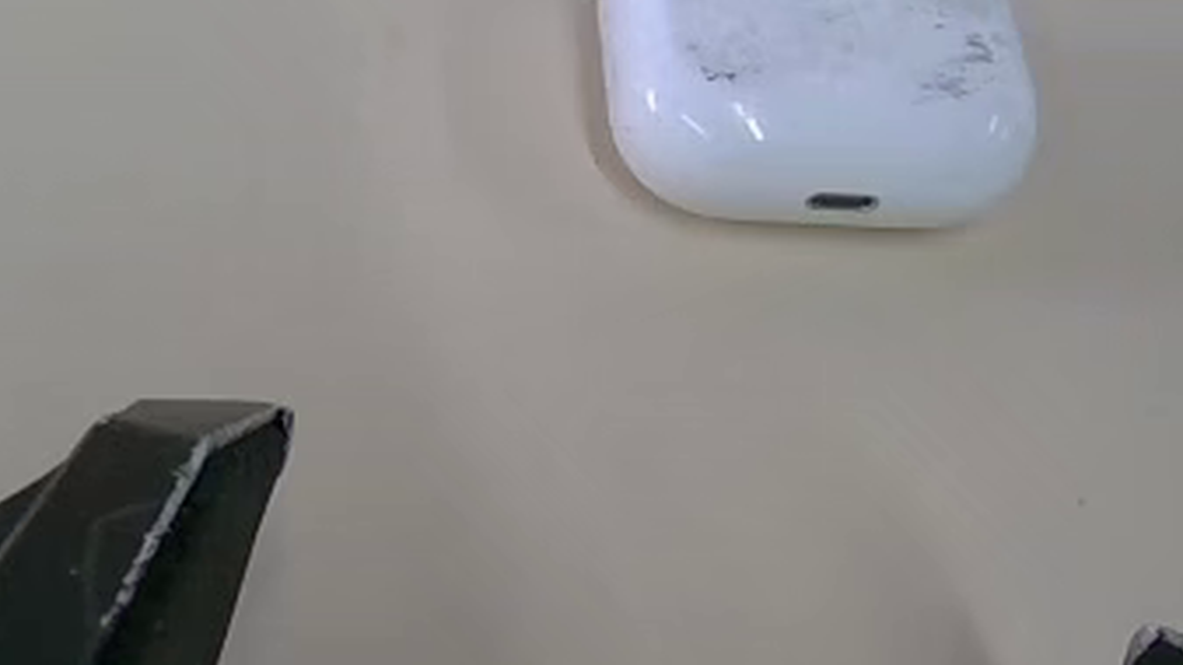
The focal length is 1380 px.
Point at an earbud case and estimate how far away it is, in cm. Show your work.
Location: (813, 57)
Endpoints: (604, 53), (1030, 72)
Size in the image = sqrt((1030 - 604)^2 + (72 - 53)^2) = 426 px
True size ≈ 4.6 cm
Distance = focal length * true size / size in the image = 1380 * 4.6 / 426 = 14.9 cm
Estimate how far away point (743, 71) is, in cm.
13.7
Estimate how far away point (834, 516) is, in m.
0.135
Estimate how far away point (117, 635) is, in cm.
6.6
